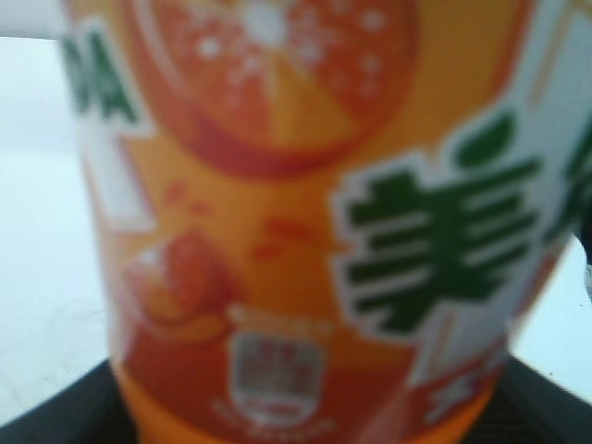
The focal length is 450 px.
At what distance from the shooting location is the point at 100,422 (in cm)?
7.2

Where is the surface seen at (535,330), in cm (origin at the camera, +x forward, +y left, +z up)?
(22.7, -11.8, -6.1)

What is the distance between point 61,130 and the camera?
358 millimetres

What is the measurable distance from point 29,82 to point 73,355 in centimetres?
34.6

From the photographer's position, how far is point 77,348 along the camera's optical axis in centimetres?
18.8

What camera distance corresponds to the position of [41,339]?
0.622 ft

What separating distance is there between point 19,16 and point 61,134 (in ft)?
1.11

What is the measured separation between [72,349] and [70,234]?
82 mm

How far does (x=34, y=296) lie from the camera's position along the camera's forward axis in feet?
0.69

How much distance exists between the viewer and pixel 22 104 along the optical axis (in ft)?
1.28

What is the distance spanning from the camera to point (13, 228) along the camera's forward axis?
0.25 meters

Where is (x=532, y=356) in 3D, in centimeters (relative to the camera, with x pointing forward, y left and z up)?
(21.2, -10.9, -6.9)

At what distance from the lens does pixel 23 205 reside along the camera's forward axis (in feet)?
0.89

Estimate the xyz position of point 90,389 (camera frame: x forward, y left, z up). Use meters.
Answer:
(0.082, 0.037, -0.033)

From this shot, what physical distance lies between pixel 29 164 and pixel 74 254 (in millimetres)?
113

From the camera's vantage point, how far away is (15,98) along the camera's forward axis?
1.316 feet
